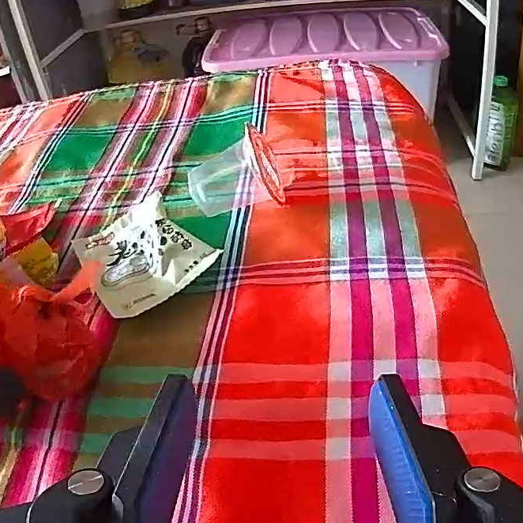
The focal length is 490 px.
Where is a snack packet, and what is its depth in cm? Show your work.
Position in the image: (152, 259)
Edges: (93, 285), (185, 231)
Size in the image = sqrt((185 - 93)**2 + (285 - 231)**2) = 107 px
Physical size ~ 5.2 cm
Distance = focal length * physical size / size in the image = 490 * 5.2 / 107 = 23.8 cm
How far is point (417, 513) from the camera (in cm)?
7.6
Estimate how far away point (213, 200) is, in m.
0.263
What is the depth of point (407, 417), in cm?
10.0
